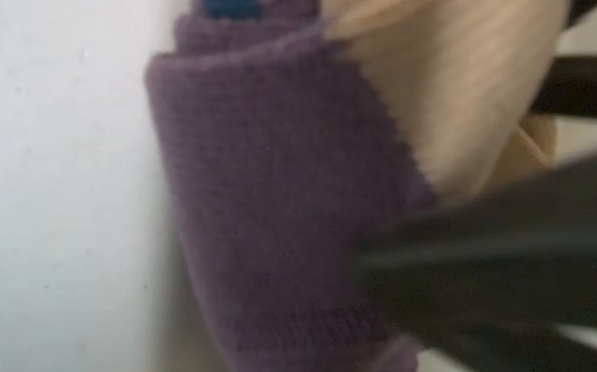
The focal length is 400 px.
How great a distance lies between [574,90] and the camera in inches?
3.07

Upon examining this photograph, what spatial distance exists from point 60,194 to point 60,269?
0.049 feet

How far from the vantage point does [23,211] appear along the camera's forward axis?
0.077 m

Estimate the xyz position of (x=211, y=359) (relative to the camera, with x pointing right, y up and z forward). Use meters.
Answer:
(-0.022, -0.040, 0.110)

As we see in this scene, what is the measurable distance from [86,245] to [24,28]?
41mm

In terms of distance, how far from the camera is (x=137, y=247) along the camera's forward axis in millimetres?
91

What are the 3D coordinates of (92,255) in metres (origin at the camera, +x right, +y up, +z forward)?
(-0.043, -0.013, 0.087)

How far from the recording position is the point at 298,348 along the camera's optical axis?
0.068 m

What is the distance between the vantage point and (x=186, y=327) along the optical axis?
0.340ft

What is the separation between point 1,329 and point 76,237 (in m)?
0.020

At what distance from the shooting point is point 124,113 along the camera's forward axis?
0.266 ft

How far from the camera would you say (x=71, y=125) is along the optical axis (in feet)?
0.252

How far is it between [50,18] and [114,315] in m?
0.060

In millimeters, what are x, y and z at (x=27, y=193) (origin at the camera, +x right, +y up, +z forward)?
(-51, -1, 77)

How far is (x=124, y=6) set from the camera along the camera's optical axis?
2.94 inches

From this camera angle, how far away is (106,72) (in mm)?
77
